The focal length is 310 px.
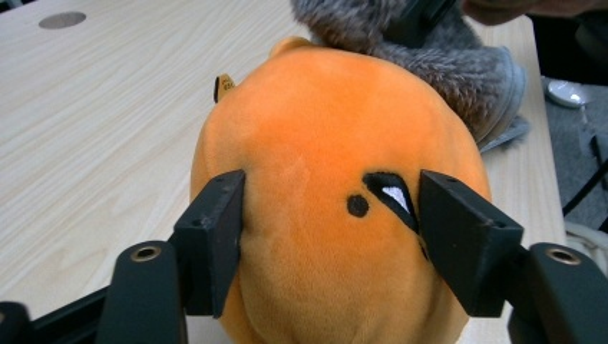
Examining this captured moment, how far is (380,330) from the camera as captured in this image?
0.268ft

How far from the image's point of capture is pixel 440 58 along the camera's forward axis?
13.9 cm

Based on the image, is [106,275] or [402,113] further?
[106,275]

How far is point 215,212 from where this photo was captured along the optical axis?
0.069 metres

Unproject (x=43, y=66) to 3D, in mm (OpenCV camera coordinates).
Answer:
(-252, -102, 299)

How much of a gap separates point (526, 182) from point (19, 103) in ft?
1.303

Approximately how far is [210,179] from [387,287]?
5.8 cm

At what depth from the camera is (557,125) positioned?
50.79 inches

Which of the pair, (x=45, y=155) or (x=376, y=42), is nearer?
(x=376, y=42)

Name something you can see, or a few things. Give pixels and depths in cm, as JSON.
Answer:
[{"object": "grey cloth", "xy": [443, 65], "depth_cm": 13.7}]

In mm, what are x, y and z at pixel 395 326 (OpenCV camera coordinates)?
(23, 39, 78)

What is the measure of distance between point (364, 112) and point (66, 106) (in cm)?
27.5

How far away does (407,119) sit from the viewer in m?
0.093

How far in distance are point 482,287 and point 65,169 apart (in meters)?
0.250

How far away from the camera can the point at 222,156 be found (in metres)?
0.092

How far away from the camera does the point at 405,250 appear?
82 millimetres

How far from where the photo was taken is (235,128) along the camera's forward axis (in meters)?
0.093

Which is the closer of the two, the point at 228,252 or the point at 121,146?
the point at 228,252
